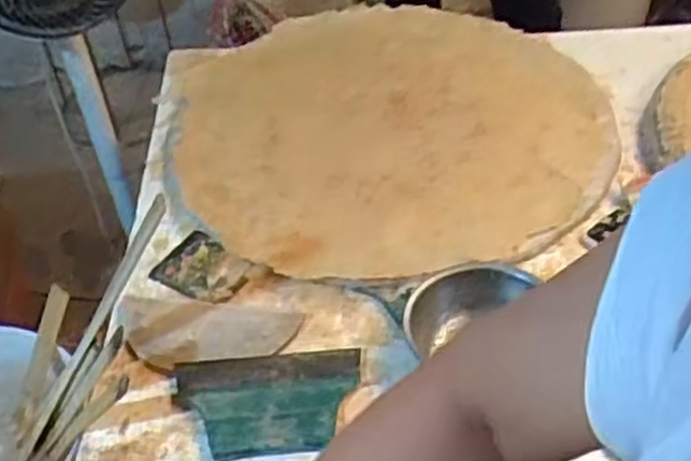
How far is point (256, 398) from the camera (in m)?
0.863
